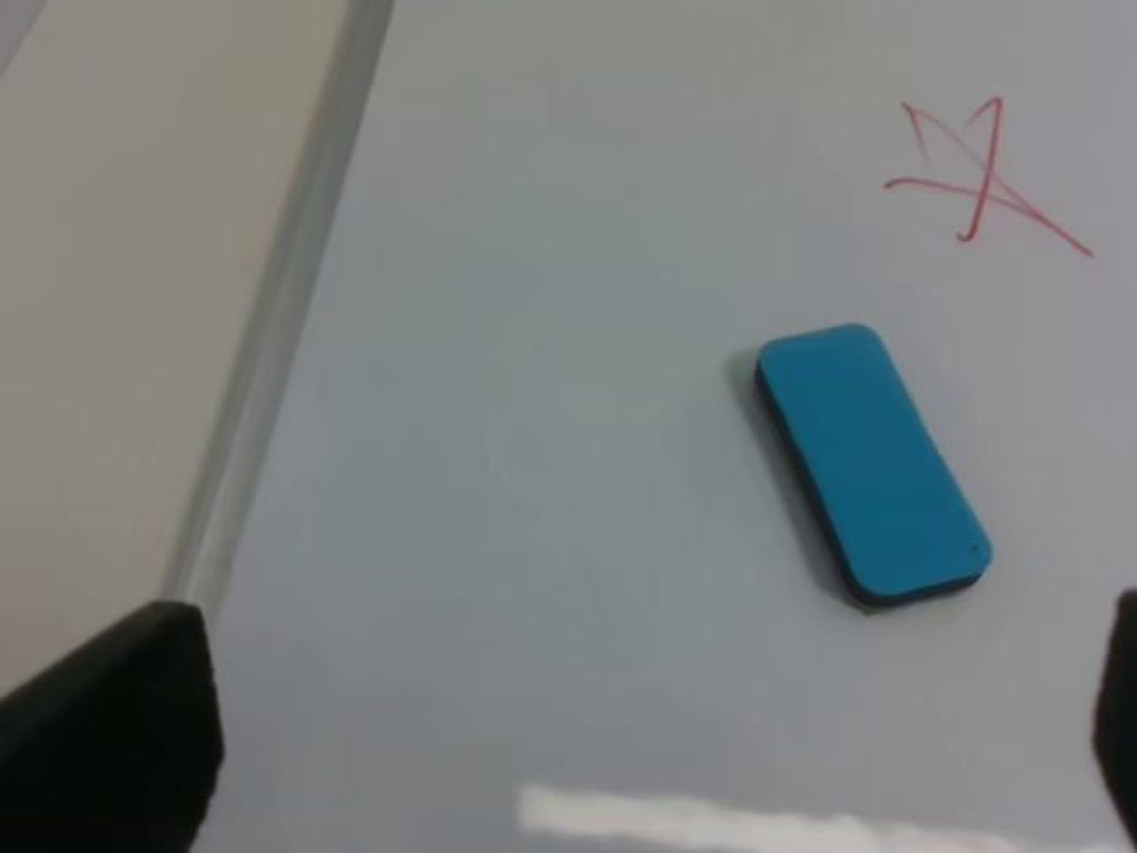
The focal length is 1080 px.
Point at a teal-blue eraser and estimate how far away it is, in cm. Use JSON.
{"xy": [906, 537], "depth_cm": 30.7}
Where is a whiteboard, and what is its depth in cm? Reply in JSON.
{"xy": [530, 564], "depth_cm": 31.8}
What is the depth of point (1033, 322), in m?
0.350
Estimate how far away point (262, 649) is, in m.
0.308
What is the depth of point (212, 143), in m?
0.399
